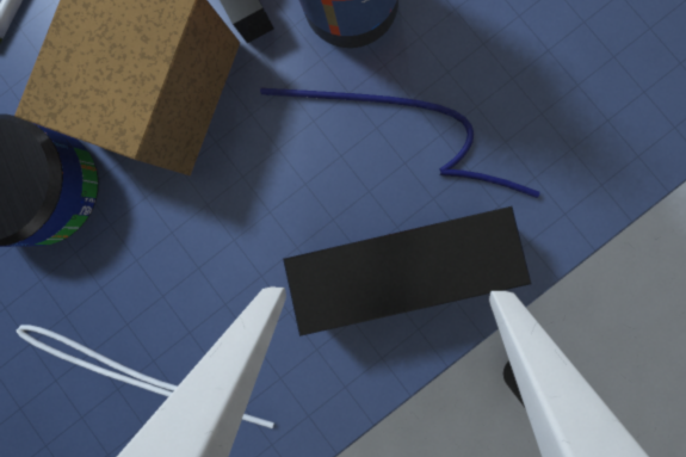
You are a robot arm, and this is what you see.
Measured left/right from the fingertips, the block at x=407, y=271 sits 1 centimetre right.
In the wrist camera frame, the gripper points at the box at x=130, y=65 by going up.
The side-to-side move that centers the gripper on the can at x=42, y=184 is 21 centimetres left.
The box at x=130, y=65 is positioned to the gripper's left.
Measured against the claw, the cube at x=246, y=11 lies left.
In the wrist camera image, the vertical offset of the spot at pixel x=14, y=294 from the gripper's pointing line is 8 centimetres down.
